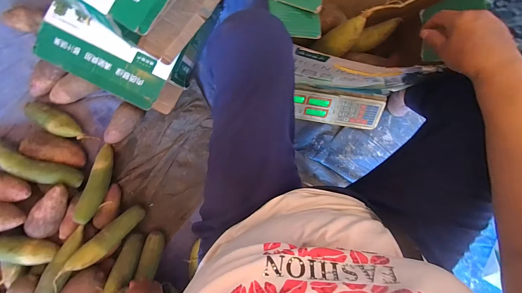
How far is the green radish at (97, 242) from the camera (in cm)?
67.7
